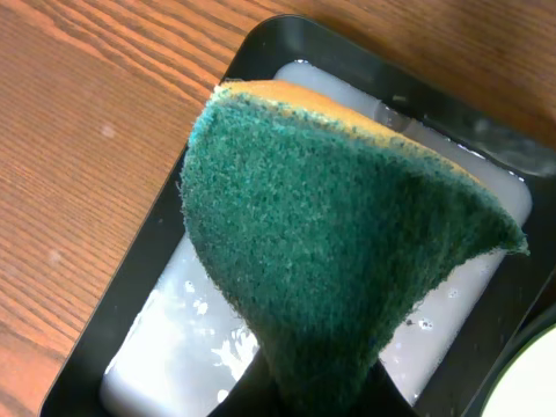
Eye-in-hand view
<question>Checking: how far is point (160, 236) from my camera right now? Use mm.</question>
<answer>around 222 millimetres</answer>
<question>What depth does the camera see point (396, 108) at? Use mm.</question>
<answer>around 213 millimetres</answer>
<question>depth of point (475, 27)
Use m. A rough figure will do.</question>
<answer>around 0.21 metres</answer>
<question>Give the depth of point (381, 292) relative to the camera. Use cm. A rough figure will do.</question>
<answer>around 6 centimetres</answer>
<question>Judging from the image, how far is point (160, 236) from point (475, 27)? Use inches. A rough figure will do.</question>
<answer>around 9 inches</answer>
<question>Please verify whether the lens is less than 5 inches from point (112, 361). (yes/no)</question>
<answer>no</answer>
